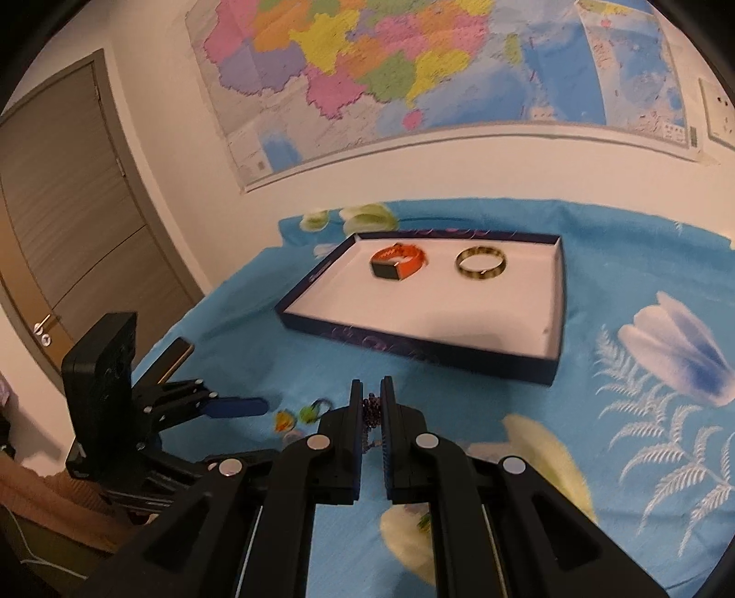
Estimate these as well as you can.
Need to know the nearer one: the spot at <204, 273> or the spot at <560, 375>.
The spot at <560, 375>
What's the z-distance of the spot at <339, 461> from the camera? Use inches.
3 in
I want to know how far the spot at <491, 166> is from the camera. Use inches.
13 in
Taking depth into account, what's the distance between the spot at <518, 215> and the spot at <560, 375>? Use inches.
10 in
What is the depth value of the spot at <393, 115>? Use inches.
13 in
